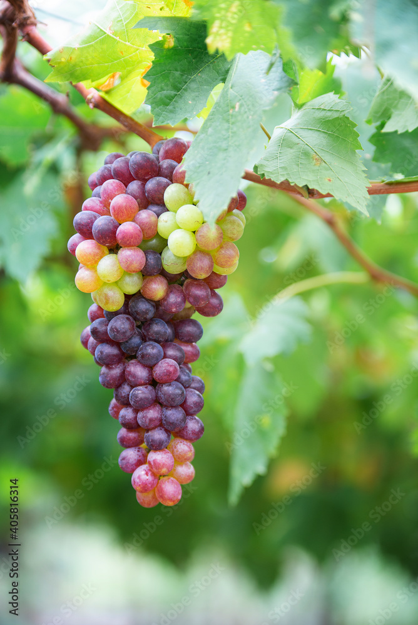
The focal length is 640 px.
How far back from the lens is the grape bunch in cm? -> Approximately 41.6 centimeters.
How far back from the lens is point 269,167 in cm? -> Approximately 41.2 centimeters.
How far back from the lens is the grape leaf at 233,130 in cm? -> Approximately 38.2 centimeters.
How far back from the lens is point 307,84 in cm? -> Approximately 45.6 centimeters.
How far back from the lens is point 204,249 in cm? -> Approximately 40.2 centimeters.
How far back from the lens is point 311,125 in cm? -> Approximately 42.0 centimeters.
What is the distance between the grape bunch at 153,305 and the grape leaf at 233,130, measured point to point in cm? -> Approximately 12.0 centimeters.
